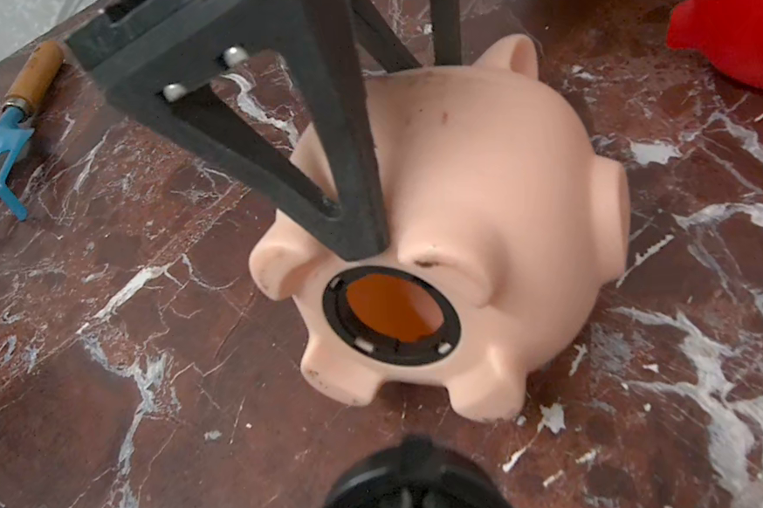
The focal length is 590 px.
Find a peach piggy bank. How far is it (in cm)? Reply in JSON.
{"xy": [455, 312], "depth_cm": 16.6}
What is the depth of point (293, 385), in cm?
24.6
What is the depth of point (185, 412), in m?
0.253
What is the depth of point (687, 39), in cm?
26.7
